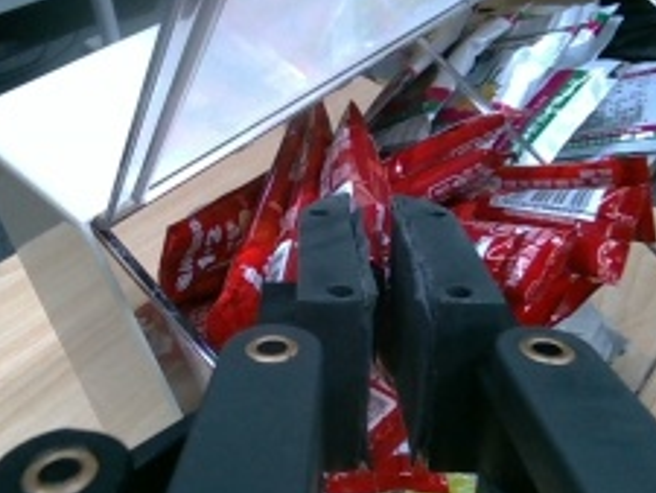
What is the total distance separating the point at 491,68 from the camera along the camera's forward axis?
24.8cm

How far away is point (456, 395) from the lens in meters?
0.077

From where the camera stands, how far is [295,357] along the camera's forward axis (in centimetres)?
6.7

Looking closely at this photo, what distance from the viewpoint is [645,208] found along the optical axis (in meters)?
0.177

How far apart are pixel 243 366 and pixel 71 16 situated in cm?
235.1

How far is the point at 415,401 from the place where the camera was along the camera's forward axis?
8.1 cm

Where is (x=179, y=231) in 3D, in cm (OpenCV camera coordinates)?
(-3.7, -0.4, 15.5)

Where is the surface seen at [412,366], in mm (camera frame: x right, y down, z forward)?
(11, 15, 81)

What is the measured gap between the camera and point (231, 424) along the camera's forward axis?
2.27 inches

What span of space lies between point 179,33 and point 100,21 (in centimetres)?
198.5

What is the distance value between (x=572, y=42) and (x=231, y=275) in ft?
0.640

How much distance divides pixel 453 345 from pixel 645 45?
10.54 inches

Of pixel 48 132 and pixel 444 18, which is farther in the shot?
pixel 444 18

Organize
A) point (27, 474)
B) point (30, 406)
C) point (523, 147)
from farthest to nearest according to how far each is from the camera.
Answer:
point (30, 406)
point (523, 147)
point (27, 474)

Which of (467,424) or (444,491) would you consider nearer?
(467,424)

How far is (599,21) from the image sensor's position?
0.272 m

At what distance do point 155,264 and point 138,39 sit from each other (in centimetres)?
7.8

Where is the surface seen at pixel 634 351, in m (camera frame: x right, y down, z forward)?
(0.160, 0.055, 0.339)

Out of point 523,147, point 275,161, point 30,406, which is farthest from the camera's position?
point 30,406

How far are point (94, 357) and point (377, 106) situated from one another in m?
0.135

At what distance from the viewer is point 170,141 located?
11.3 centimetres

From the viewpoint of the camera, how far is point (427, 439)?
0.266ft

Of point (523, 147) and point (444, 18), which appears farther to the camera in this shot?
point (523, 147)
